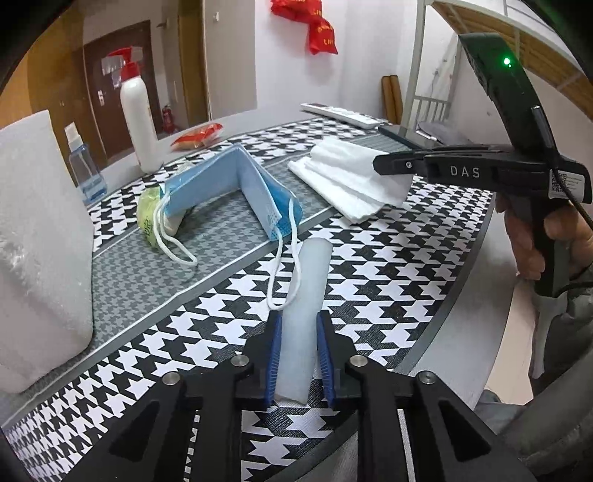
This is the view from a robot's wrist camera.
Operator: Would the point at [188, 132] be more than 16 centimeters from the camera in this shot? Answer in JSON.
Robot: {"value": true}
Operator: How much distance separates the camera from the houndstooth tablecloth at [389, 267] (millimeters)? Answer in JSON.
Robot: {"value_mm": 162}
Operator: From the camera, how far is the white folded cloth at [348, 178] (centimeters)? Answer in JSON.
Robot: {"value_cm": 20.5}
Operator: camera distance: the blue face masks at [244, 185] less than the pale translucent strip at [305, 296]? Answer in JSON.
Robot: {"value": false}
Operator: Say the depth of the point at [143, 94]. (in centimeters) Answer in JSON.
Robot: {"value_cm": 18.4}
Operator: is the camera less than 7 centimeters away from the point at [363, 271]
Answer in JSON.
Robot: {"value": false}
